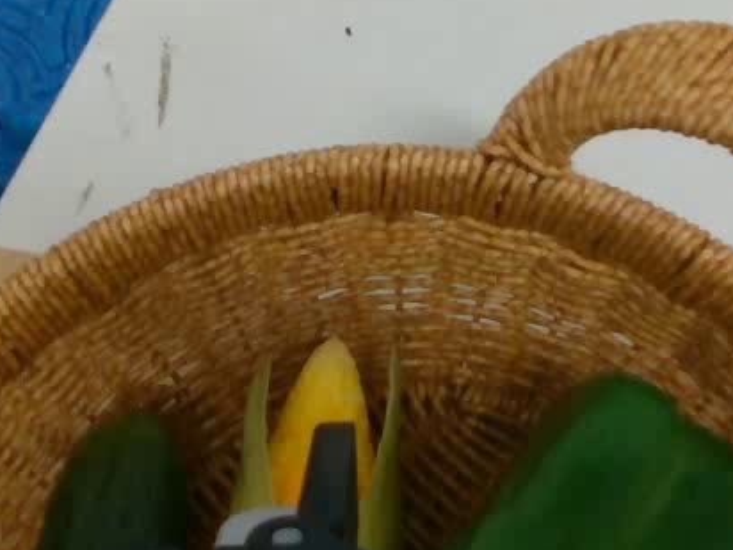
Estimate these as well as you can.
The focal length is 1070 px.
By my estimate, the white counter @ x=433, y=9 is 37.6 cm from the camera.
The Euclidean distance from the white counter @ x=433, y=9 to the spot at pixel x=370, y=404 measures 15.5 cm.
The spot at pixel x=422, y=372 and the spot at pixel x=111, y=152 differ in depth, and the closer of them is the spot at pixel x=422, y=372.
Seen from the camera, of the spot at pixel x=394, y=540 and the spot at pixel x=47, y=193 the further one is the spot at pixel x=47, y=193.
The z-distance from the camera to the spot at pixel x=374, y=504 is 25.6 cm.
Measured in 3D, the distance from the spot at pixel x=47, y=193 to the spot at pixel x=111, y=152 is 2.6 cm.
The spot at pixel x=687, y=397 sits 26.3 cm from the camera.
